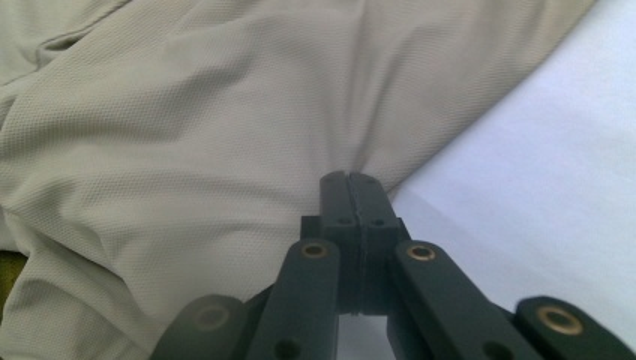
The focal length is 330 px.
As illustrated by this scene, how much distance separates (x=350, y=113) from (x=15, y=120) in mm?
117

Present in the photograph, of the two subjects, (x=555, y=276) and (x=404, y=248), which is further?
(x=555, y=276)

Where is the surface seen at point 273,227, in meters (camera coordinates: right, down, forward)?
(-0.014, 0.015, 0.104)

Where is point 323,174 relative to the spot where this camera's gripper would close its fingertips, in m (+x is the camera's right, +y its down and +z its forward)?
(-0.007, -0.010, -0.002)

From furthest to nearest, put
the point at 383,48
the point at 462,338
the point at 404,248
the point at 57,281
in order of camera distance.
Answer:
the point at 383,48 > the point at 57,281 > the point at 404,248 > the point at 462,338

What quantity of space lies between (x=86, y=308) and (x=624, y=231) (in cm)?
17.3

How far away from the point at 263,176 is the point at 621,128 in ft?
0.437

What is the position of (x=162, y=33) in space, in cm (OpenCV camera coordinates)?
(-6.4, -6.1, 13.4)

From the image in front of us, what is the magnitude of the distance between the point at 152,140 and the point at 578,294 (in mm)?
153

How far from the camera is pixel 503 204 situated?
11.7 centimetres

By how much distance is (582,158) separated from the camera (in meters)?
0.116

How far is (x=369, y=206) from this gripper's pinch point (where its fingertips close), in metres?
0.026

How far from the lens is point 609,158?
0.379 ft

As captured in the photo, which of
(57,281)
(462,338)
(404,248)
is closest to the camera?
(462,338)

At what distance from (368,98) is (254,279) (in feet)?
0.240

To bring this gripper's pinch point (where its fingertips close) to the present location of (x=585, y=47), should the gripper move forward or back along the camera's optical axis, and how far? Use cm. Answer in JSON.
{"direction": "forward", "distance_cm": 2.3}

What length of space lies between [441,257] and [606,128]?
0.336ft

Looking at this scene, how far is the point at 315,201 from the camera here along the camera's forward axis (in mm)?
107

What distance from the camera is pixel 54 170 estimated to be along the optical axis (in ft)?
0.368

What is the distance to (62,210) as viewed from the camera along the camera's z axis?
10.7cm

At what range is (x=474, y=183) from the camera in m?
0.121

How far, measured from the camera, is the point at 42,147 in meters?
0.116

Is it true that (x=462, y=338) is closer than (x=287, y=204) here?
Yes

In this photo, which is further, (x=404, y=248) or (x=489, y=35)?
(x=489, y=35)

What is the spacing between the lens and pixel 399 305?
0.071 metres

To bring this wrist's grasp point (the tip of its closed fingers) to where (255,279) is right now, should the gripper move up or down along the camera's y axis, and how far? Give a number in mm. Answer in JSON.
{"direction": "down", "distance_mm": 22}

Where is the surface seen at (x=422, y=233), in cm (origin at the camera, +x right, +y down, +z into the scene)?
(3.9, 1.9, 12.0)
